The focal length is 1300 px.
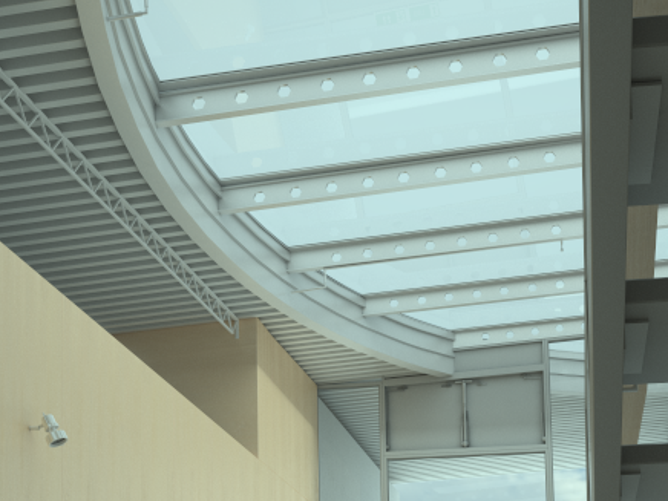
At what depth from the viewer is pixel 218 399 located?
1315 cm

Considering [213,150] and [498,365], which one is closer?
[213,150]

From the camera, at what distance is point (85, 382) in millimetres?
8602

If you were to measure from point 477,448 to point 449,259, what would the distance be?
2.90 meters

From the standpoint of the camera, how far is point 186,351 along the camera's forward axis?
1339cm

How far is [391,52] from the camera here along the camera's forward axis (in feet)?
31.5

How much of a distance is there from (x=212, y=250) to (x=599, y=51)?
32.2 feet

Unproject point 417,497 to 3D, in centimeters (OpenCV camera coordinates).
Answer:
(96, 287, 1542)

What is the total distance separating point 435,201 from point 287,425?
342 cm

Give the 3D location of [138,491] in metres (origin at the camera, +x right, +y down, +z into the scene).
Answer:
(-1.40, 1.68, 9.33)

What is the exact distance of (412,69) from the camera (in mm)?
9854

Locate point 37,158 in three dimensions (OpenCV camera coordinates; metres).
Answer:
(-2.03, -0.57, 9.75)

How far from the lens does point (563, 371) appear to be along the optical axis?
1563 centimetres

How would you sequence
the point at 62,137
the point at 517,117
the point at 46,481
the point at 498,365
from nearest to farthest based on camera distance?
the point at 46,481, the point at 62,137, the point at 517,117, the point at 498,365

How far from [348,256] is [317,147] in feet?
7.06

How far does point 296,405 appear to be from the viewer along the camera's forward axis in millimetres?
14817

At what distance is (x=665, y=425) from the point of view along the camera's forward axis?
49.8 feet

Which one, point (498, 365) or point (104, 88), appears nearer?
point (104, 88)

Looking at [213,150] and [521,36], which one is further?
[213,150]

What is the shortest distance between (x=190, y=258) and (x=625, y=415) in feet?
25.9

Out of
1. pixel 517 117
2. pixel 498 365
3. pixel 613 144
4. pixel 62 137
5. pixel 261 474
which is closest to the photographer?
pixel 613 144

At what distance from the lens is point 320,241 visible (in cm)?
1290

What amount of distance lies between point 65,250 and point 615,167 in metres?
10.0
